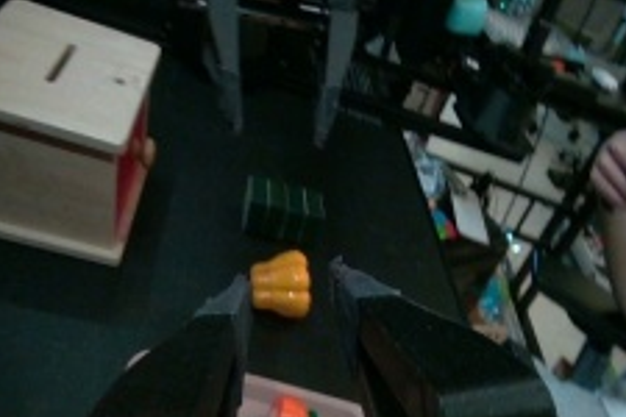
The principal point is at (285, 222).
Determine the vector, in cm, from the camera's origin to the yellow pepper, with components along x right, y down, z forward. [-0.5, 4.4, 40.9]
